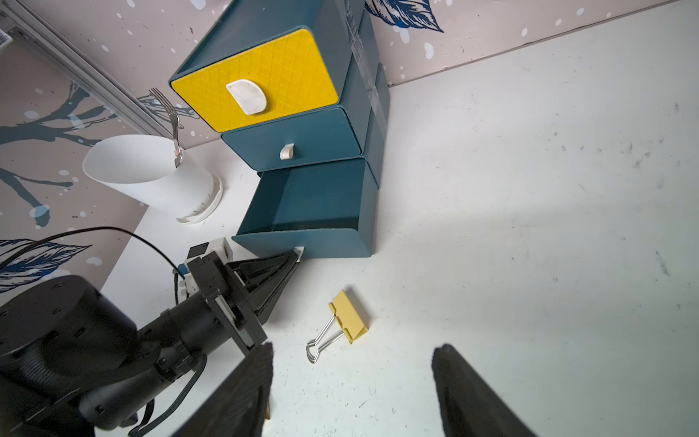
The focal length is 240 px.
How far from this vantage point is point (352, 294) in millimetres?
318

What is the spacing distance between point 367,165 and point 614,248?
272 mm

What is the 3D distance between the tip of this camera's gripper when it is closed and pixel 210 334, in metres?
0.199

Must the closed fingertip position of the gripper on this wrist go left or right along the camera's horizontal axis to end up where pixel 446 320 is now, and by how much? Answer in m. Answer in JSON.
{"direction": "right", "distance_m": 0.103}

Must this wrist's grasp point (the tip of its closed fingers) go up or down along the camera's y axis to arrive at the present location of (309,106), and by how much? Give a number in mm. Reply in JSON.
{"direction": "up", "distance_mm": 163}

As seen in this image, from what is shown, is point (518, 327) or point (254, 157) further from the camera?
point (254, 157)

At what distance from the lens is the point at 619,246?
0.242m

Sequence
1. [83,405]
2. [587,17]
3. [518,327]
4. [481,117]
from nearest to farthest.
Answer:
[83,405]
[518,327]
[481,117]
[587,17]

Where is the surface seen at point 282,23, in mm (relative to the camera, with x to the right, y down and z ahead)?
(-64, -167, 228)

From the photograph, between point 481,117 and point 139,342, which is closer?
point 139,342

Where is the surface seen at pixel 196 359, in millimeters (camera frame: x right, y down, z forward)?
(-144, 124, 227)

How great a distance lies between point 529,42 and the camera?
0.452 metres

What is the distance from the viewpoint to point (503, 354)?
0.234 meters

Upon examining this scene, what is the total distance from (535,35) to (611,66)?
15.4 centimetres

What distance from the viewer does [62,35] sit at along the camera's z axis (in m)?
0.531

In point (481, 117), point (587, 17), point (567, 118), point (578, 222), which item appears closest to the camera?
point (578, 222)

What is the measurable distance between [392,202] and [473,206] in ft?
0.354

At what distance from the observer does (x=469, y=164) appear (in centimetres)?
34.8

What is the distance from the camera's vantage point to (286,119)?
28.9 centimetres

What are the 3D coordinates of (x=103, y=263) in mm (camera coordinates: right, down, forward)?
(-592, 106, 585)

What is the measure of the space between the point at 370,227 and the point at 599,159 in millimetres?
280

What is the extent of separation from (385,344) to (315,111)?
0.255 metres

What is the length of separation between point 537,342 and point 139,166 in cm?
66.6

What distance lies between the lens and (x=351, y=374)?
0.273 m

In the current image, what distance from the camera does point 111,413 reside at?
0.635 ft

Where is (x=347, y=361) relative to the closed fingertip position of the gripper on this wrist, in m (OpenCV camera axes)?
(-0.005, 0.105, 0.185)

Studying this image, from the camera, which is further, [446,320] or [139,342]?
[446,320]
